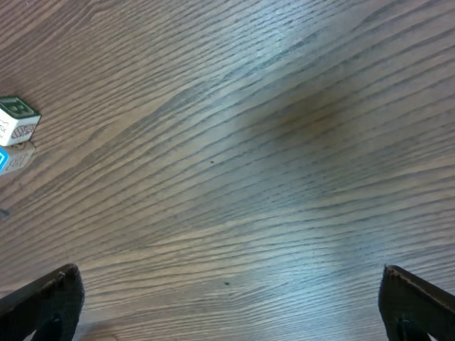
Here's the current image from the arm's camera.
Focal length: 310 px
Relative to the jaws and in their own frame, the pale whitish block seen at <8, 121> is 19 cm left, 0 cm up and 17 cm forward.
